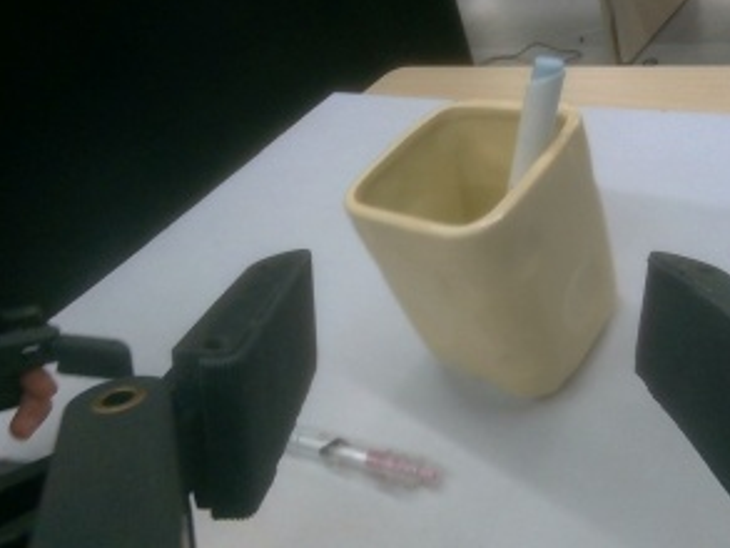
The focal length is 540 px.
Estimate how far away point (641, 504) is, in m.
0.207
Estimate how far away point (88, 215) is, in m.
1.057
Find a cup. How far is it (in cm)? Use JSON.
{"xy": [492, 255], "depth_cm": 18.9}
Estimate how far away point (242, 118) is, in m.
1.231
